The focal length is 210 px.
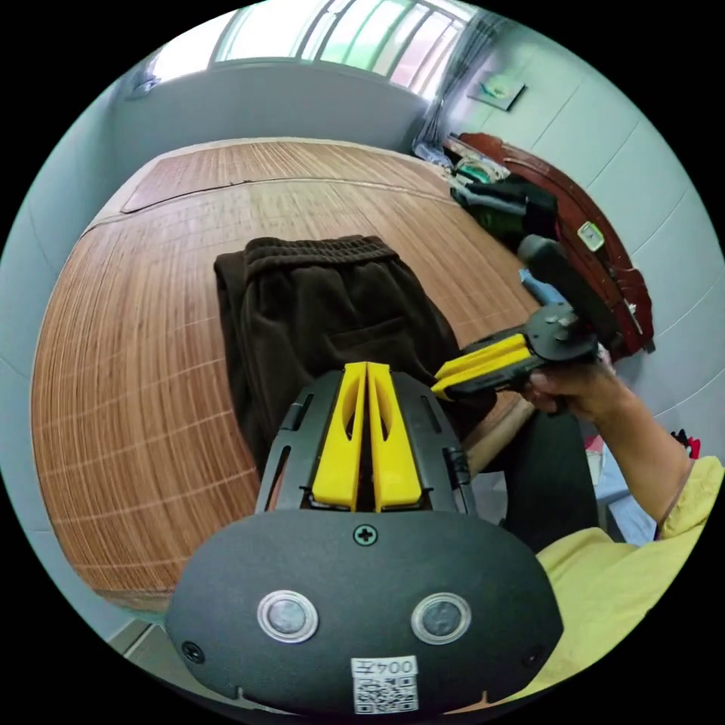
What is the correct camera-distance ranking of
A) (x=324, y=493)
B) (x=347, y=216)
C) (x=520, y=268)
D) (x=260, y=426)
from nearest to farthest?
(x=324, y=493), (x=260, y=426), (x=347, y=216), (x=520, y=268)

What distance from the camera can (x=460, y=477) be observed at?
0.214ft

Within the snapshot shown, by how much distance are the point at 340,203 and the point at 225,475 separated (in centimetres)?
59.2

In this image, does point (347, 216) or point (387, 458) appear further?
point (347, 216)

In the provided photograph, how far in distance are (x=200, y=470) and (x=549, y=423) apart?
62.0 cm

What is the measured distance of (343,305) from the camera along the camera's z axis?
0.227 m

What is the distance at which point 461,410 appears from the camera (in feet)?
0.803

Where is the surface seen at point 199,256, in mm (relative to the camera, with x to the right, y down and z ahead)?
(-278, -191, 266)

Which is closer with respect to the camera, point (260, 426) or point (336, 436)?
point (336, 436)

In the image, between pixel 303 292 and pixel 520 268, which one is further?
pixel 520 268

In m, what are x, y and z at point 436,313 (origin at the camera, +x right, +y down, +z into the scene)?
(0.099, -0.077, 0.276)

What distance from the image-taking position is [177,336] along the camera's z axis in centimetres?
21.1

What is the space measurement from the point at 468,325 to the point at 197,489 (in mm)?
493

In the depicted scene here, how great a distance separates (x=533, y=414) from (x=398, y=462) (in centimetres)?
51.1

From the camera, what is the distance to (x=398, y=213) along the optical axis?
51.0cm

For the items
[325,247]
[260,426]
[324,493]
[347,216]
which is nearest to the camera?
[324,493]

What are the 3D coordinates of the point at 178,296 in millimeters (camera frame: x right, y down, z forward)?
(-272, -107, 230)

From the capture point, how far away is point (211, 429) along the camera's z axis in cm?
18.8

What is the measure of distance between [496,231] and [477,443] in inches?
37.65

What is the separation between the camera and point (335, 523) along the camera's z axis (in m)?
0.048

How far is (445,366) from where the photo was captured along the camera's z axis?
0.238 meters

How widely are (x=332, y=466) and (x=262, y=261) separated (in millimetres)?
221

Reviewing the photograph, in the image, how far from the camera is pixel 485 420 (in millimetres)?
300
